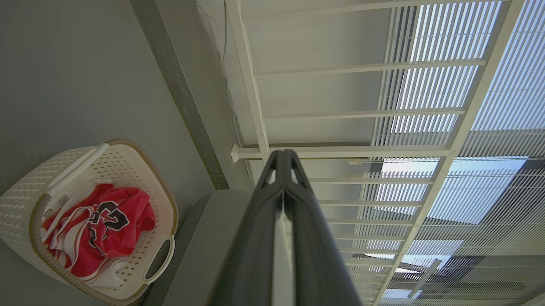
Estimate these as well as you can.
Operator: From this vantage point, how far off is the spot at (303, 14)?
Robot: The spot at (303, 14) sits about 0.638 metres away.
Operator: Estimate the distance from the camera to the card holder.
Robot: I'd need a view that shows the card holder, and this one doesn't.
Operator: Estimate the distance from the camera to the spot at (484, 277).
Robot: 1.671 metres or so.
